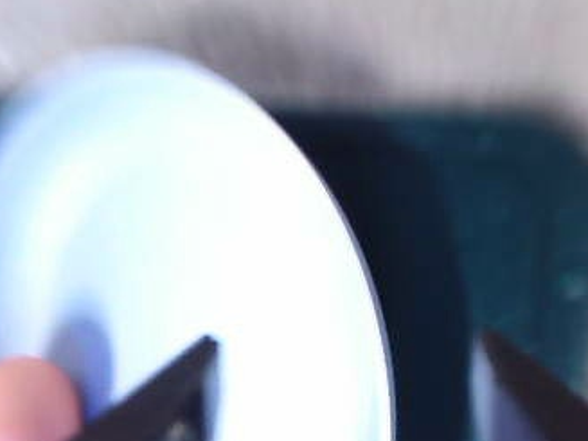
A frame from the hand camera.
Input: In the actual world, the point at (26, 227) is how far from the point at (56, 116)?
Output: about 50 mm
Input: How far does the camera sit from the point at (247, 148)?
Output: about 238 mm
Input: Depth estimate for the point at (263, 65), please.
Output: about 257 mm
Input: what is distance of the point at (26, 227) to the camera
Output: about 305 mm
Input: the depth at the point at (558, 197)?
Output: about 199 mm
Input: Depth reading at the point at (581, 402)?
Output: about 100 mm
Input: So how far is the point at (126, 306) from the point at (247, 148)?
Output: about 86 mm
